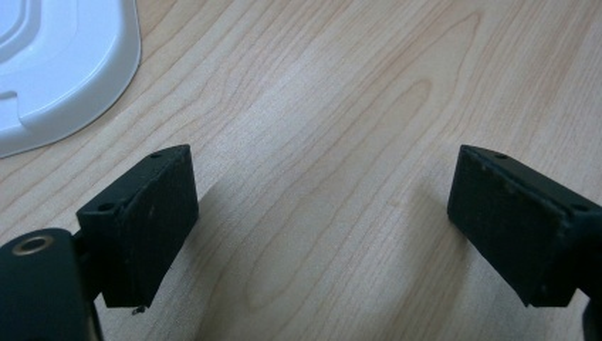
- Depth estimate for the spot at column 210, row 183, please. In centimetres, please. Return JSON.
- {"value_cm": 10.3}
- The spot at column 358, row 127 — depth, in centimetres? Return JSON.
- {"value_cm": 11.2}
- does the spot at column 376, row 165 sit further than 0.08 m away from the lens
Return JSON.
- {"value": true}
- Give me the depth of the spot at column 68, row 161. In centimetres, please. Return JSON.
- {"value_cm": 10.6}
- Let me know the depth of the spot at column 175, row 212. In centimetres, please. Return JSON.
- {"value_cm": 7.3}
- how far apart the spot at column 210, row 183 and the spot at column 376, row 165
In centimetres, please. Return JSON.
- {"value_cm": 5.7}
